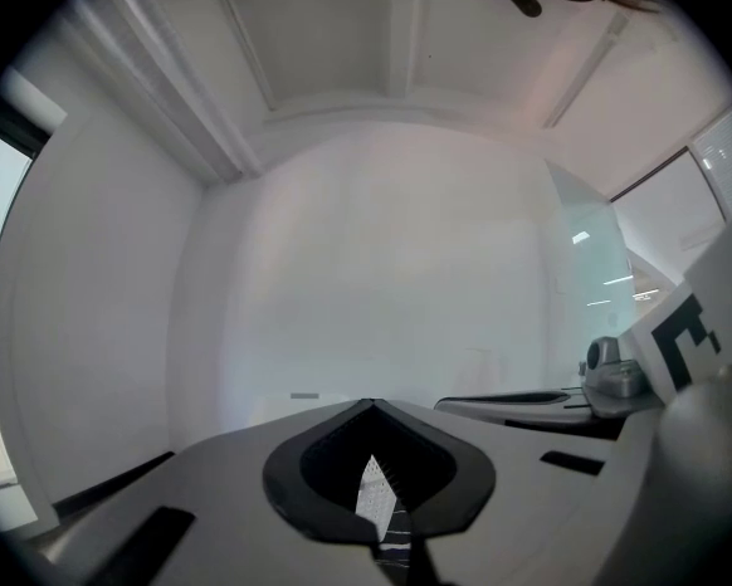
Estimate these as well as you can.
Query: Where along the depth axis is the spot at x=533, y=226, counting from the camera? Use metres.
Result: 0.828 m
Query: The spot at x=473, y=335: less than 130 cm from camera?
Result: Yes
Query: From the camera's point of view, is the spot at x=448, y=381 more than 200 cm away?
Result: No
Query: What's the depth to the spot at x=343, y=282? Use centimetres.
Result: 82.9 cm
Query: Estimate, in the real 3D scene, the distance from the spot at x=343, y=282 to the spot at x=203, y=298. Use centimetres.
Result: 80.7 cm
